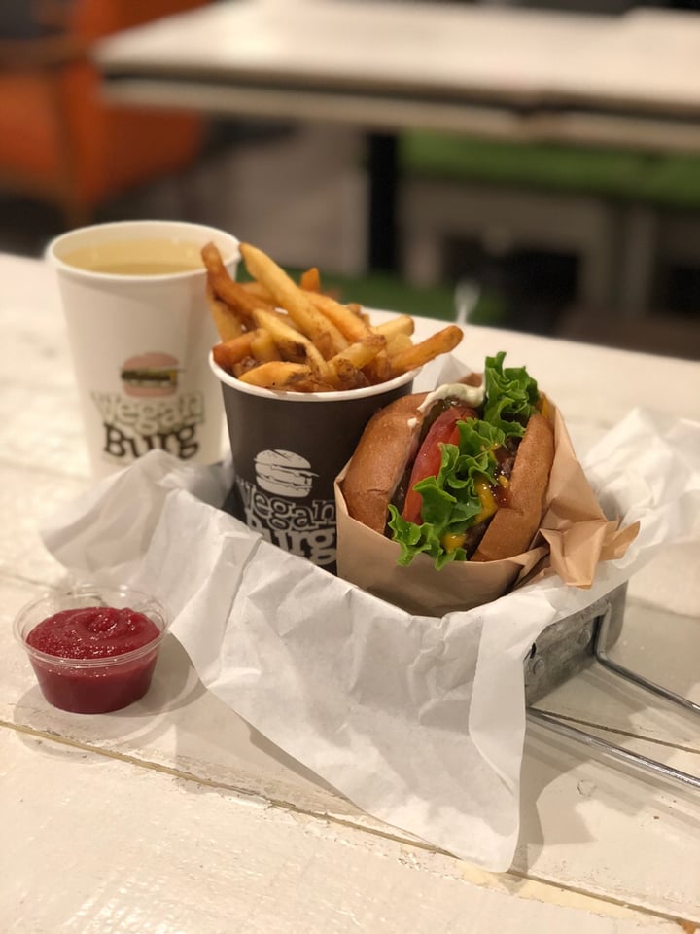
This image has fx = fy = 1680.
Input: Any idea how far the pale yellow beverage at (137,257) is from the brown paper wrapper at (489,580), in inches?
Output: 12.0 in
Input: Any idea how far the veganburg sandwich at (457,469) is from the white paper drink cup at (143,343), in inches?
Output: 8.4 in
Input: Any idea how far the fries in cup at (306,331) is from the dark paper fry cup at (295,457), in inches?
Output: 2.4 in
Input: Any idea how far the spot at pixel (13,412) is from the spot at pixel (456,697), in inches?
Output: 16.8 in
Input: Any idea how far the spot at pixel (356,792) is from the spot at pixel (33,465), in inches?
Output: 13.5 in
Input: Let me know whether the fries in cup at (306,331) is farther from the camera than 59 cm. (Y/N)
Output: Y
